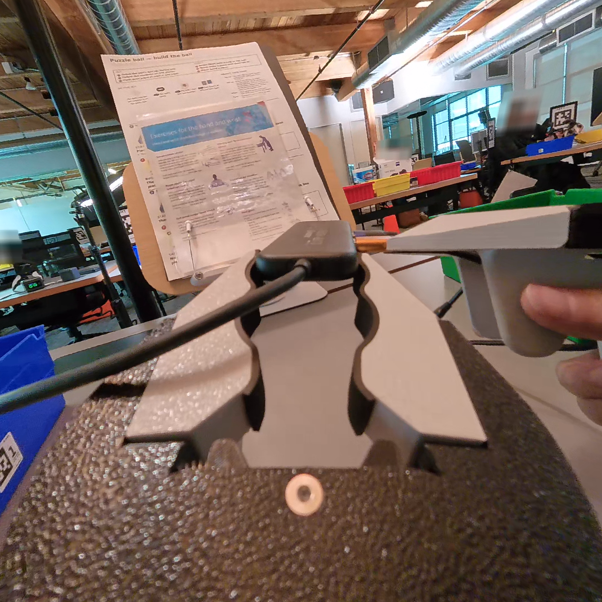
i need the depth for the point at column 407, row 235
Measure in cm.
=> Close to 13cm.
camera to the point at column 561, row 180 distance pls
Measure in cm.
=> Close to 283cm.
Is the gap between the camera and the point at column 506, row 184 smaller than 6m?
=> yes
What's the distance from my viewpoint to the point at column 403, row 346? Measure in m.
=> 0.08m from the camera.
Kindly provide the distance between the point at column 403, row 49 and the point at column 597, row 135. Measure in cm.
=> Just about 313cm.
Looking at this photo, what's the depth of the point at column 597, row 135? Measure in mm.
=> Somewhere near 2590mm.
